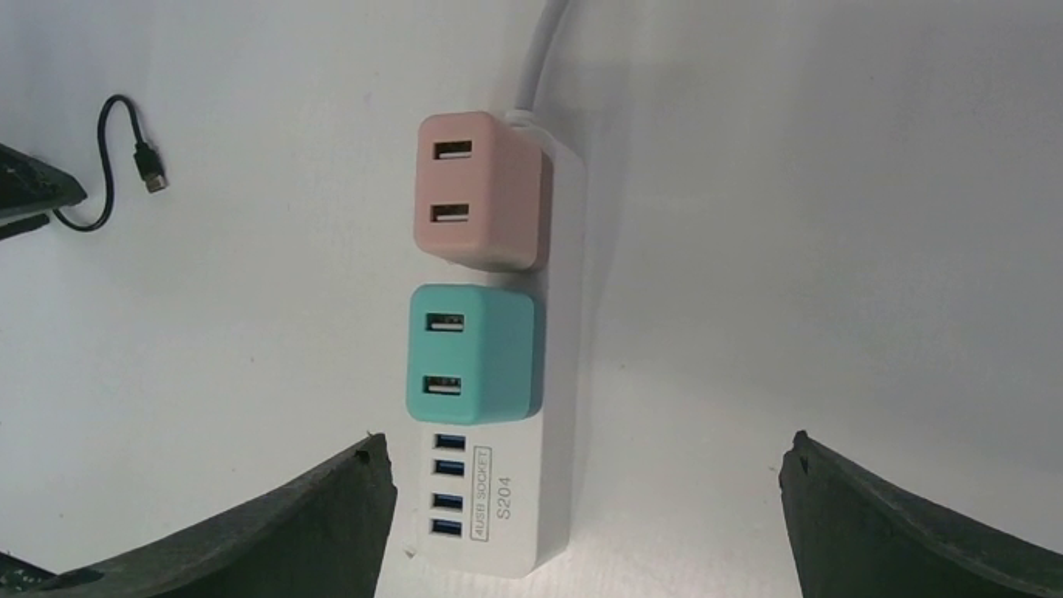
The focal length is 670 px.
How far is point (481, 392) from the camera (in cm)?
18.8
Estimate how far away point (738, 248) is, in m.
0.24
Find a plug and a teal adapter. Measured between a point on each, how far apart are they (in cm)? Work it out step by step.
Plug: at (477, 158), depth ≈ 18.6 cm
Teal adapter: at (472, 321), depth ≈ 18.7 cm
Gap in the image plane ≈ 4.5 cm
Depth gap = 18.7 - 18.6 = 0.1 cm
Straight-line distance = √(gap in the image plane² + depth gap²) = √(4.5² + 0.1²) = 4.5 cm
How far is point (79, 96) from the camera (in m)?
0.34
